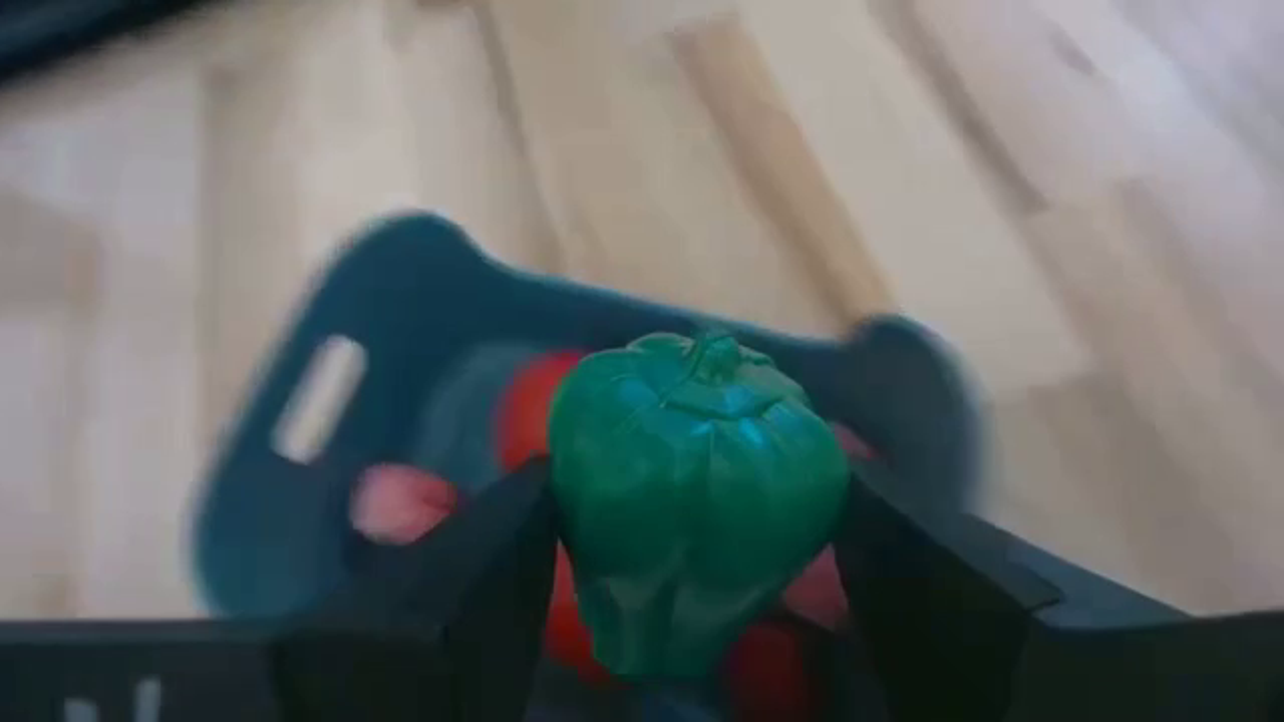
depth from camera for the glossy green toy bell pepper
Roughly 8 centimeters.
How wide should I open the fingers to get around the glossy green toy bell pepper?
Roughly 4 centimeters.
